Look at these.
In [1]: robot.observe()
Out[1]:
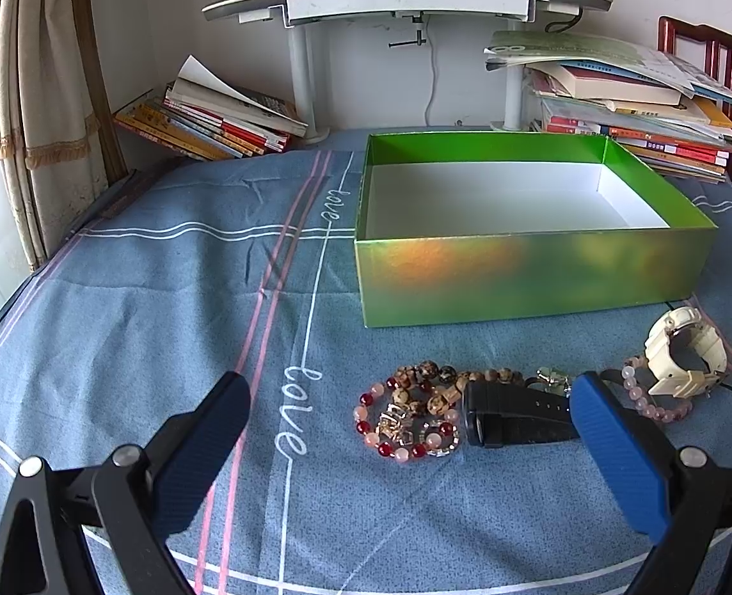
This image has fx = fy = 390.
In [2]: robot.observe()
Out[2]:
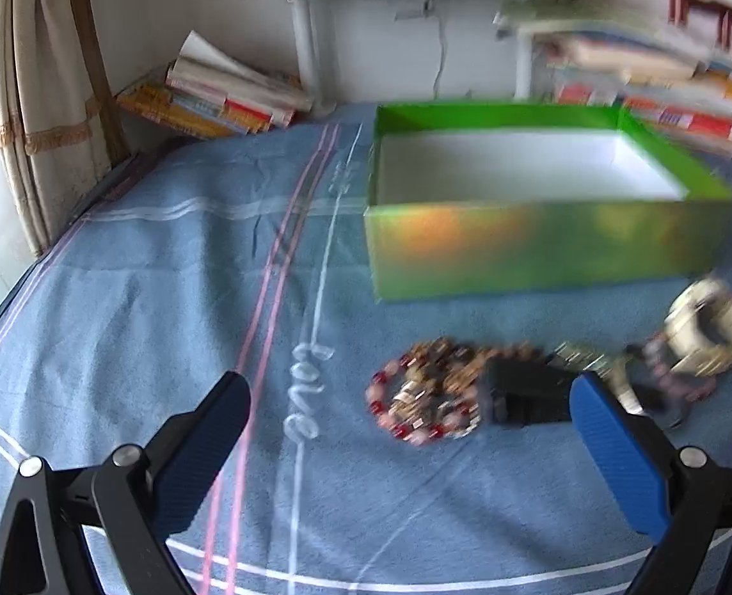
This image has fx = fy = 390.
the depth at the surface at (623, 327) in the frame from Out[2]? 221 millimetres.
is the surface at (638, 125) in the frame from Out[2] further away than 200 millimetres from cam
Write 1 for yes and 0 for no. 1
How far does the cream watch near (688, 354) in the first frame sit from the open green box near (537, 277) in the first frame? 138 millimetres.
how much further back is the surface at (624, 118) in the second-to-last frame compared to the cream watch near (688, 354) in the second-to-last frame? 165 millimetres.
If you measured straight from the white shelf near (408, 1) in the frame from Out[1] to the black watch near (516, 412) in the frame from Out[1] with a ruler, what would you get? 369 millimetres.
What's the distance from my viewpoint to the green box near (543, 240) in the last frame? 223 millimetres.
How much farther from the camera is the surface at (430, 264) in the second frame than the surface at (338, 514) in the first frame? 58 millimetres.
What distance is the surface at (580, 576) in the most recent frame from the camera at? 125 millimetres.
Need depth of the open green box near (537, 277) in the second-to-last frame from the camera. 244 millimetres.
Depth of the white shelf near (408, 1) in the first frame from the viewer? 303 millimetres.
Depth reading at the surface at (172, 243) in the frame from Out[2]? 361 millimetres.
